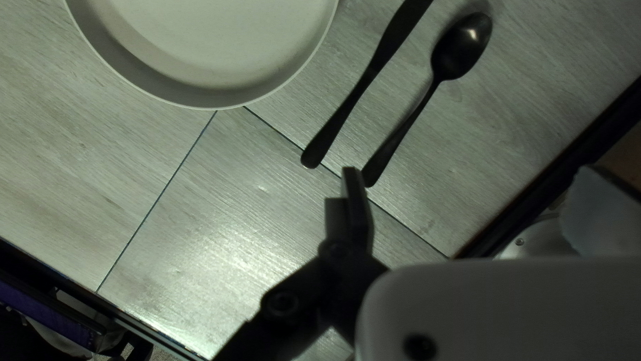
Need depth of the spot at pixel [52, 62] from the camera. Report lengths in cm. approx. 35.8 cm
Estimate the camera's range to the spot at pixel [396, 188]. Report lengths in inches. approx. 15.3 in
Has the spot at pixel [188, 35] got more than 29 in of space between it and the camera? no
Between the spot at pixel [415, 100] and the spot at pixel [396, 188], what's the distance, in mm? approx. 94 mm
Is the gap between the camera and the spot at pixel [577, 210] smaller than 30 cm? yes
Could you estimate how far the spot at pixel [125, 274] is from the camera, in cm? approx. 43.8 cm
